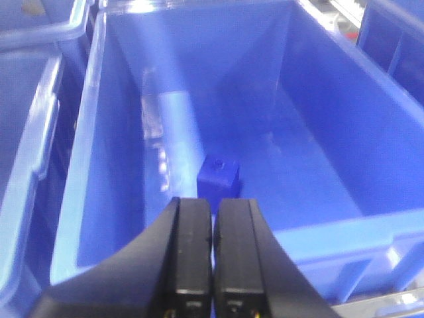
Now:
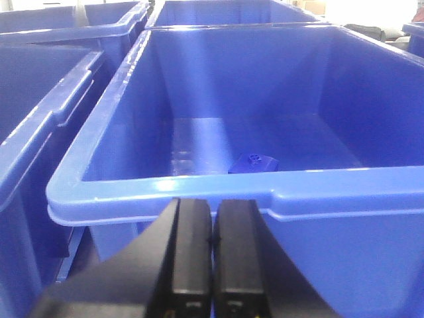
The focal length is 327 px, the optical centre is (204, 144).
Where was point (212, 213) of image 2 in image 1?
hidden
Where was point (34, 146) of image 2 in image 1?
[25, 217]
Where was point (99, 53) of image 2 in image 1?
[58, 60]
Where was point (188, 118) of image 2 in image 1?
[155, 94]
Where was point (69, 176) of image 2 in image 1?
[65, 263]
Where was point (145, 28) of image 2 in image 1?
[100, 9]
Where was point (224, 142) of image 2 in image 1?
[192, 123]
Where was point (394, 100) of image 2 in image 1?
[342, 93]
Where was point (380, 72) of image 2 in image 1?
[331, 62]
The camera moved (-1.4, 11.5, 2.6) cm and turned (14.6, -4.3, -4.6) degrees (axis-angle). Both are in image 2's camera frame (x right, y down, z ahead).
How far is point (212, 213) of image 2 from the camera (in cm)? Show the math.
In image 1: hidden, so can't triangulate
Depth by eye ≈ 17.1 cm
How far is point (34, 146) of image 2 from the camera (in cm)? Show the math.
In image 1: (25, 217)
Lens distortion: small
Without the rotation = (25, 217) rotated by (-14.6, 4.3, 4.6) degrees = (33, 292)
Shift in y = 292 - 146 = 146 px
Pixels from centre = 292 - 144 = 148 px
Depth = (focal length · move down - pixels from centre · move ahead) / shift = (327 · 11.5 - 148 · 2.6) / 146 = (3760.5 - 384.8) / 146 = 3375.7 / 146 = 23.1 cm
